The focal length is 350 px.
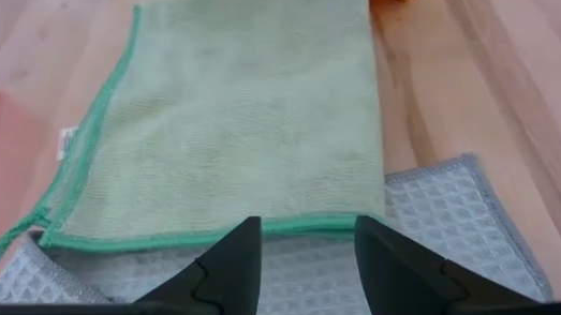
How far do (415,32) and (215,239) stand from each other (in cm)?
17.9

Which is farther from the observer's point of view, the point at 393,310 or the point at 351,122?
the point at 351,122

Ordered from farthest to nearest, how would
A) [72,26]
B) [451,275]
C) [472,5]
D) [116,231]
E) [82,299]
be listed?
[72,26] > [472,5] > [116,231] > [82,299] > [451,275]

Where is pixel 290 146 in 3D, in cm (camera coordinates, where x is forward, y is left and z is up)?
(19.5, -0.5, 0.6)

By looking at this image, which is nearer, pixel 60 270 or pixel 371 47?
pixel 60 270

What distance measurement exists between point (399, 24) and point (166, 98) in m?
0.163

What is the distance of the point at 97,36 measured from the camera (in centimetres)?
30.2

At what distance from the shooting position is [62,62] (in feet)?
0.957

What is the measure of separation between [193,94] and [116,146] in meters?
0.059

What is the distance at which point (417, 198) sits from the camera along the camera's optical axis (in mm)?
164

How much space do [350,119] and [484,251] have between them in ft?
0.299

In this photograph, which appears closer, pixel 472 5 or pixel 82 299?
pixel 82 299

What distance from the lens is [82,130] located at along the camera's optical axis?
22.6 cm

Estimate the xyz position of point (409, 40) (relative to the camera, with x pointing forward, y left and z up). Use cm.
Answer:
(22.4, -8.2, 7.5)

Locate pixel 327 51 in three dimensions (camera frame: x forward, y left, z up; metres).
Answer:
(0.222, -0.030, 0.066)

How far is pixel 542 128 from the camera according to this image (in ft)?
0.566

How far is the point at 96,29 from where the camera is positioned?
0.309 meters

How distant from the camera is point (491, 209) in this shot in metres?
0.155

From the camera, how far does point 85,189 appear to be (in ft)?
0.663

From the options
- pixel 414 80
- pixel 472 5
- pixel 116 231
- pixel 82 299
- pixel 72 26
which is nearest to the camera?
pixel 82 299

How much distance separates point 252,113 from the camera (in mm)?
214

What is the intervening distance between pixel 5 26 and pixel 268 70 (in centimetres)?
30.1

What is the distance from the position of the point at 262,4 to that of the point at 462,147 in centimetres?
17.4
